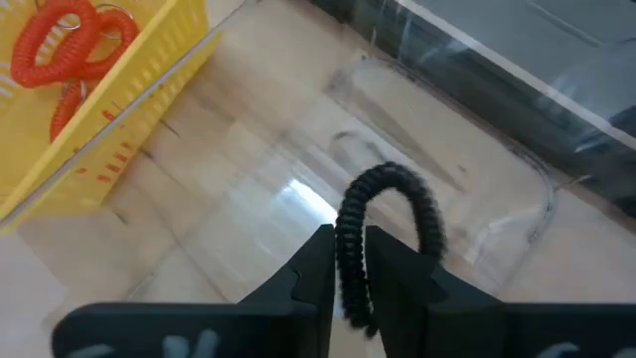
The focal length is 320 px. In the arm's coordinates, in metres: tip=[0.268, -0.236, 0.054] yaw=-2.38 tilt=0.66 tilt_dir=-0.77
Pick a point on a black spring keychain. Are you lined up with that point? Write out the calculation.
Black spring keychain: pixel (352, 234)
Spot straight below the gripper: (349, 236)
Error right in the picture ≈ -0.001 m
Error up in the picture ≈ -0.001 m
Picture right, in the arm's axes = (cos(yaw), sin(yaw)) = (cos(-2.38), sin(-2.38)) = (-0.724, -0.690)
Picture up, in the arm's axes = (-sin(yaw), cos(yaw)) = (0.690, -0.724)
Move = error right × picture right + error up × picture up = -0.001 × (-0.724, -0.690) + (-0.001) × (0.690, -0.724) = (0.000, 0.001) m
Goal = tip + move = (0.268, -0.236) + (0.000, 0.001) = (0.268, -0.235) m
Length of the move = √(0.000² + 0.001²) = 0.001 m
Lined up (within 0.02 m)? 0.001 < 0.02, so yes
